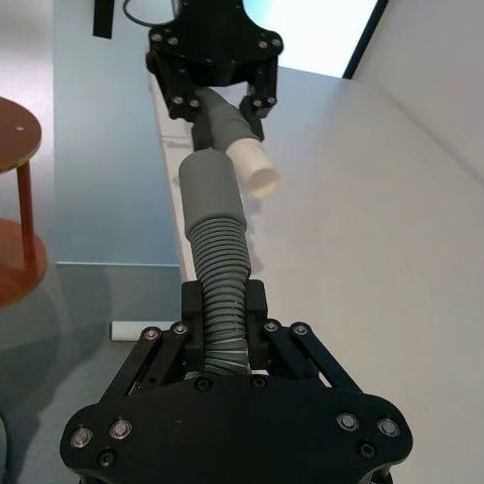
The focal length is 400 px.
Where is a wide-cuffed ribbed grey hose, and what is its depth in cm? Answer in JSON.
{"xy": [213, 212], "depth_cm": 18.4}
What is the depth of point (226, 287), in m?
0.170
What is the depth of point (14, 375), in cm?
102.9
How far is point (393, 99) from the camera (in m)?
0.798
